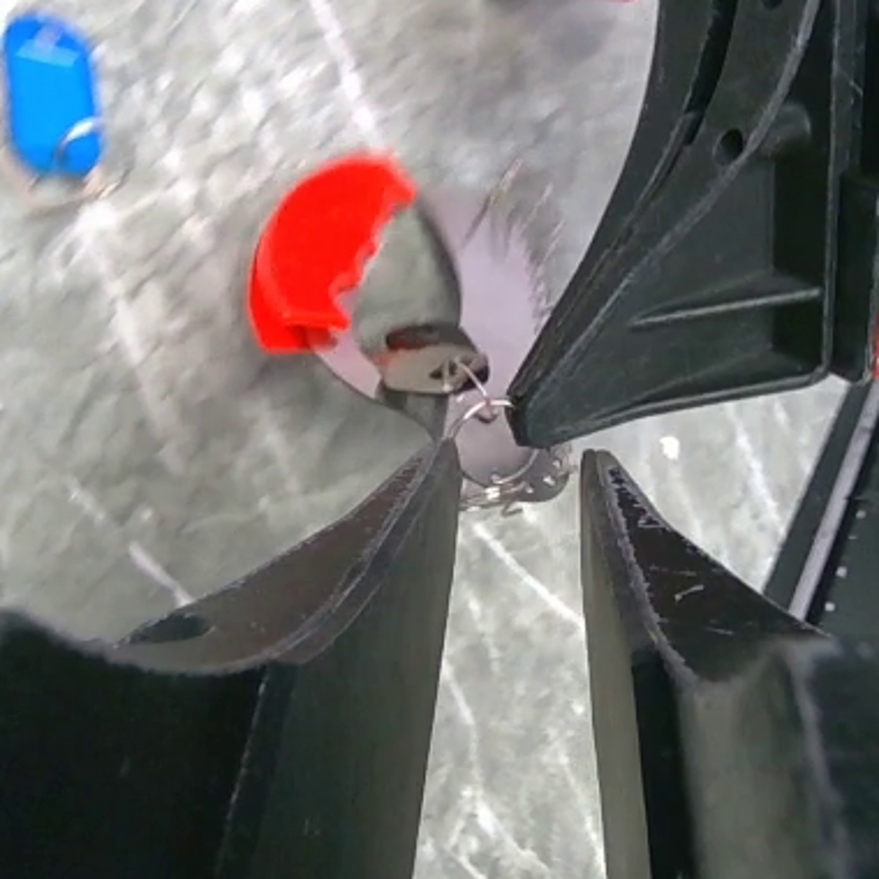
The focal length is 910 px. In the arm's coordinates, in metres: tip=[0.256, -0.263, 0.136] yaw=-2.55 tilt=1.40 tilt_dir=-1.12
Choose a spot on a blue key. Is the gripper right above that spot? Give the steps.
Blue key: pixel (54, 116)
Going straight down, the gripper lands at: (231, 589)
Gap right in the picture ~ -0.073 m
Gap up in the picture ~ 0.112 m
Picture right, in the arm's axes = (cos(yaw), sin(yaw)) = (cos(-2.55), sin(-2.55)) = (-0.830, -0.558)
Picture up, in the arm's axes = (-sin(yaw), cos(yaw)) = (0.558, -0.830)
Move = gap right * picture right + gap up * picture up = -0.073 * (-0.830, -0.558) + 0.112 * (0.558, -0.830) = (0.123, -0.052) m
Target = tip + move = (0.256, -0.263) + (0.123, -0.052) = (0.379, -0.315) m
Length of the move = sqrt(0.123**2 + (-0.052)**2) = 0.134 m
Lined up (within 0.02 m)? 0.134 >= 0.02, so no
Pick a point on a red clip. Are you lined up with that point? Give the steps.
Red clip: pixel (320, 237)
Going straight down, the gripper lands at: (231, 589)
Gap right in the picture ~ -0.009 m (measured parallel to the ground, though from here the point appears right of the landing spot)
Gap up in the picture ~ 0.081 m
Picture right, in the arm's axes = (cos(yaw), sin(yaw)) = (cos(-2.55), sin(-2.55)) = (-0.830, -0.558)
Picture up, in the arm's axes = (-sin(yaw), cos(yaw)) = (0.558, -0.830)
Move = gap right * picture right + gap up * picture up = -0.009 * (-0.830, -0.558) + 0.081 * (0.558, -0.830) = (0.053, -0.062) m
Target = tip + move = (0.256, -0.263) + (0.053, -0.062) = (0.309, -0.325) m
Length of the move = sqrt(0.053**2 + (-0.062)**2) = 0.082 m
Lined up (within 0.02 m)? 0.082 >= 0.02, so no
